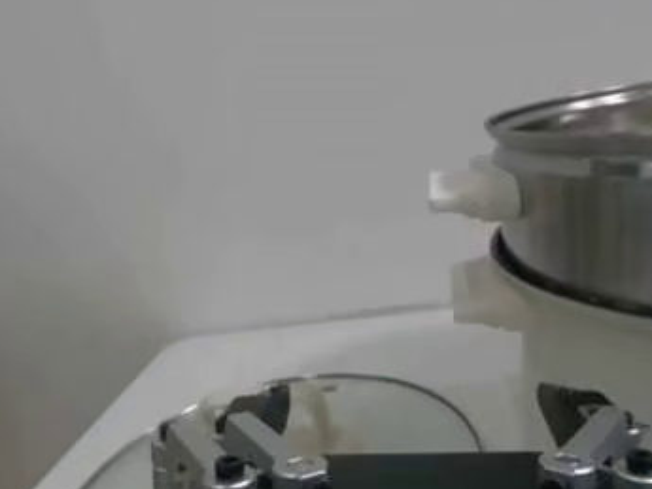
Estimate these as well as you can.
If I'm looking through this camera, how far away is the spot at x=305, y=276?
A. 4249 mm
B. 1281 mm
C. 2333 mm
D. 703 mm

D. 703 mm

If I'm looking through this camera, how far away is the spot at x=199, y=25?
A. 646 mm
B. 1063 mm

A. 646 mm

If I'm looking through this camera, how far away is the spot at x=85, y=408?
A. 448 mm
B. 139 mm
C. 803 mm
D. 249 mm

C. 803 mm

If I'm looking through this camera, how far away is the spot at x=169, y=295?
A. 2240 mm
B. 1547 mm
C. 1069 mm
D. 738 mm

D. 738 mm

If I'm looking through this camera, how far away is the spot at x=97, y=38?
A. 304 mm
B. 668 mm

B. 668 mm

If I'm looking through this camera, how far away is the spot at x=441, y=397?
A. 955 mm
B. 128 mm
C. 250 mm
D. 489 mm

D. 489 mm

